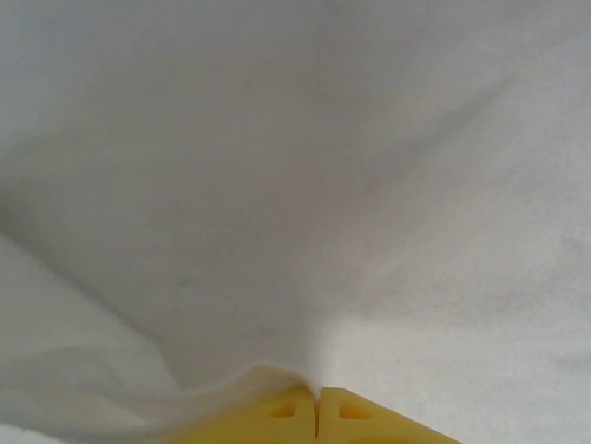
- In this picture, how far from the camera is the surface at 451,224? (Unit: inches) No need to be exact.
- The depth is 4 inches.
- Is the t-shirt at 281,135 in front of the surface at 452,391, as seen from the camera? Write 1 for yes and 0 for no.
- 1
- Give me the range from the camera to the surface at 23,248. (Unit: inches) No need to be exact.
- Somewhere near 4 inches.
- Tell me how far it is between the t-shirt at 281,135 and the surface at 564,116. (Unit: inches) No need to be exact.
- About 2 inches apart.
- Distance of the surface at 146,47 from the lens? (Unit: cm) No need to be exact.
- Depth: 8 centimetres.
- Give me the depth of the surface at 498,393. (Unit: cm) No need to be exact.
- 13 centimetres or so.
